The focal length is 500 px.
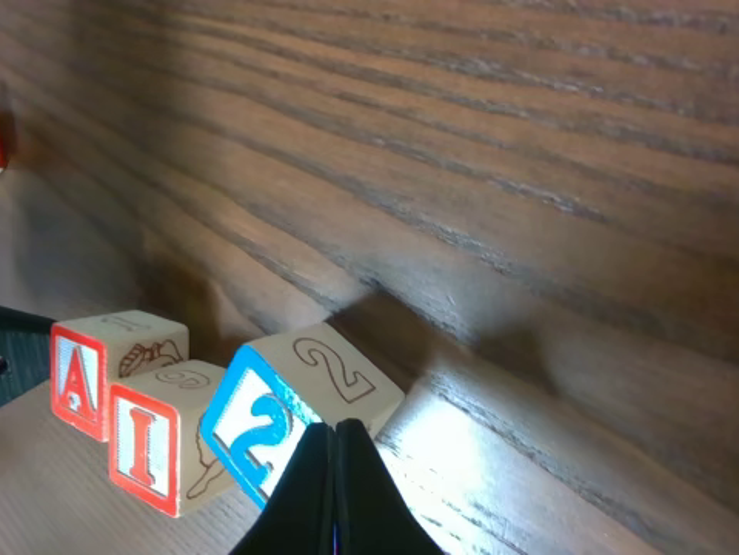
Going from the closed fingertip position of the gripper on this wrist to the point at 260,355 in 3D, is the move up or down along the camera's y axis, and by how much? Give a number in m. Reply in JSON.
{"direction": "up", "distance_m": 0.018}

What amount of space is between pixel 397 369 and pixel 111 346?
81 millimetres

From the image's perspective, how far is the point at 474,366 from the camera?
0.113m

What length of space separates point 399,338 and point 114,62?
0.459 ft

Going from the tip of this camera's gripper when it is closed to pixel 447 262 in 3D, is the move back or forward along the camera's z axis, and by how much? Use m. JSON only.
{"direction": "forward", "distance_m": 0.020}

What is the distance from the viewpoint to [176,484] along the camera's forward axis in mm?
121

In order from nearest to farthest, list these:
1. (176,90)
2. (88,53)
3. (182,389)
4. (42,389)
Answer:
(182,389), (176,90), (88,53), (42,389)

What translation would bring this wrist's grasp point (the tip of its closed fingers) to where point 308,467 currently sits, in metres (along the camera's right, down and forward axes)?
(-0.001, -0.006, -0.019)

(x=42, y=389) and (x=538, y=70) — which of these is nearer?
(x=538, y=70)

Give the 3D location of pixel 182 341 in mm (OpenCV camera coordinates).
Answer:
(-60, 21, 156)

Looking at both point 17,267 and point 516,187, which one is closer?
point 516,187

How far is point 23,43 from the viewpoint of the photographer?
19.7 centimetres

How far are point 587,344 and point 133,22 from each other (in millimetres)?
168

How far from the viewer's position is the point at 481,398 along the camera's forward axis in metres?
0.113

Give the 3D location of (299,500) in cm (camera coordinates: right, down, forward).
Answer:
(-0.9, 3.0, 6.6)

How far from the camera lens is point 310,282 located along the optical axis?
133 millimetres

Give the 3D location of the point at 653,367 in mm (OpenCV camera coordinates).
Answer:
(52, 17, 97)

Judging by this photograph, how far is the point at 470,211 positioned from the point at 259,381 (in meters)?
0.058

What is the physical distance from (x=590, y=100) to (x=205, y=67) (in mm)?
107

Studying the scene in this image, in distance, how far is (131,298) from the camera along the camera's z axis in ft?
0.566

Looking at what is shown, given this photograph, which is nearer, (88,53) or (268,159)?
(268,159)

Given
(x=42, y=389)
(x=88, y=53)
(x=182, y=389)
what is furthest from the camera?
(x=42, y=389)

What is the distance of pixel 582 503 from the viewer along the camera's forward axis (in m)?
0.104

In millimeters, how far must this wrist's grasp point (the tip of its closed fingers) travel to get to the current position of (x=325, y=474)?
22

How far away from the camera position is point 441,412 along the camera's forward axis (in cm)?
11.8

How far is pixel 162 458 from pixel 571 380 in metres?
0.098

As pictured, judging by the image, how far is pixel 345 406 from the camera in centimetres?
10.5
